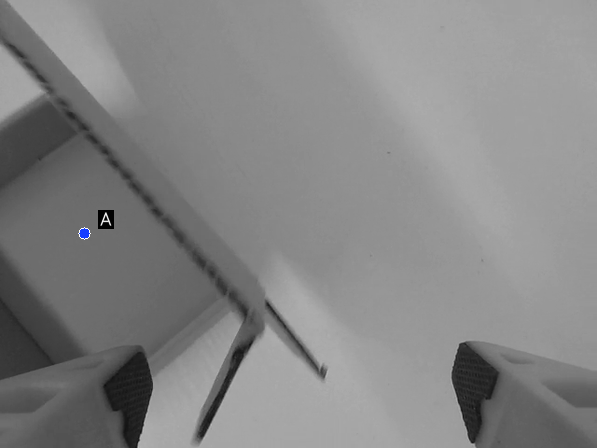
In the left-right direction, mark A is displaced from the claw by 13.1 cm left.
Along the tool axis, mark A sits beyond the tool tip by 12.4 cm.
